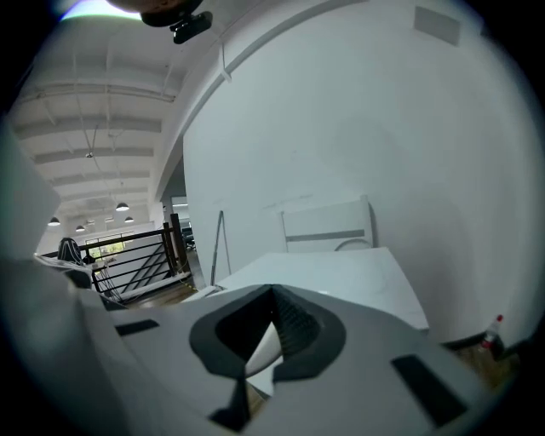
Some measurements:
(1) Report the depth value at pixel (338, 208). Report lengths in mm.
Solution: 409 mm.
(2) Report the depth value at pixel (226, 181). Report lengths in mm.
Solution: 805 mm.
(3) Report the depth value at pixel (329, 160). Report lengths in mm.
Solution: 434 mm.
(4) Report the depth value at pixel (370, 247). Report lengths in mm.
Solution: 354 mm.
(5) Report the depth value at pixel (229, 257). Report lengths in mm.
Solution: 912 mm.
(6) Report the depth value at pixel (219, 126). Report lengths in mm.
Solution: 792 mm.
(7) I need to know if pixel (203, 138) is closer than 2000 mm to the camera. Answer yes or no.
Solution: Yes.
